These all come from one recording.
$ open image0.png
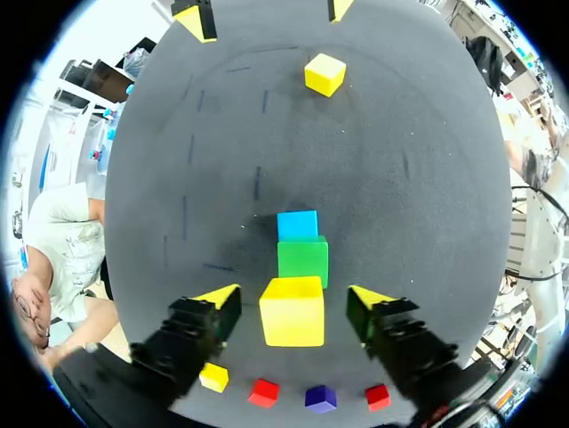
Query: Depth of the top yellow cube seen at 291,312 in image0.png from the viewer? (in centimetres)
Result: That's 7.7 cm.
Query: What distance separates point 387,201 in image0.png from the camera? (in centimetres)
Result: Depth: 15.9 cm.
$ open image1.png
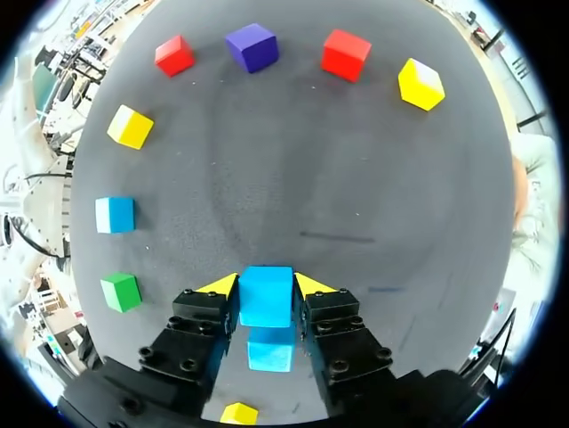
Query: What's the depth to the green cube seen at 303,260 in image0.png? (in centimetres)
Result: Close to 11.0 cm.
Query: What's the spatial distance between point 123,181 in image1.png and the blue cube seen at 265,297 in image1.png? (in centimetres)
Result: It's about 17.1 cm.
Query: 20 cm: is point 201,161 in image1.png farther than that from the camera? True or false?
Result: False.
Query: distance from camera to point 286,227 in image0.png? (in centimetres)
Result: Point 286,227 in image0.png sits about 14.0 cm away.
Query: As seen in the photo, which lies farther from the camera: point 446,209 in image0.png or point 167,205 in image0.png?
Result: I'd go with point 167,205 in image0.png.
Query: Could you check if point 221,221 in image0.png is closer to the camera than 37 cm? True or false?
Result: True.
